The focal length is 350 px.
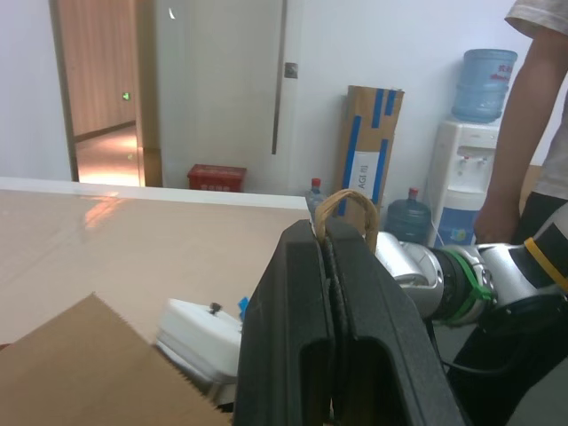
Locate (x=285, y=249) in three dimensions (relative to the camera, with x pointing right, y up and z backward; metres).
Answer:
(0.000, -0.008, -0.074)

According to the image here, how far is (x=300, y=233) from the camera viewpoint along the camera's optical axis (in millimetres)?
81

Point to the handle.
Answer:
[371, 221]

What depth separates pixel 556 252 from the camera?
0.866 feet

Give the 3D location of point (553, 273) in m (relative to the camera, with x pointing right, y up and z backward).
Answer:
(0.207, -0.046, -0.265)

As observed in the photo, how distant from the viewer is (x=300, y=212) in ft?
2.481

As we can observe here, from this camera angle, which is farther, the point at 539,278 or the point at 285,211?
the point at 285,211

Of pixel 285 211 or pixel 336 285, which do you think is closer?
pixel 336 285

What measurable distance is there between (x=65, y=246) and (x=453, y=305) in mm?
502

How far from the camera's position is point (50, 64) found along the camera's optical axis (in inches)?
38.90

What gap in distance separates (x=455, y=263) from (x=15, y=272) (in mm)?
491

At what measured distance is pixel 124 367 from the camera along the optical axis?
145 millimetres

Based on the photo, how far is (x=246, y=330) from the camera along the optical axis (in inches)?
2.50

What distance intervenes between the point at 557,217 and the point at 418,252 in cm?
11.2

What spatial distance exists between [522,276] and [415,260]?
0.276 feet

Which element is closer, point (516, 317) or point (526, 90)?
point (516, 317)

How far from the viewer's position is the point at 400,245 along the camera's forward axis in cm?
29.3

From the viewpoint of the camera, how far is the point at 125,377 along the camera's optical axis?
0.464 ft
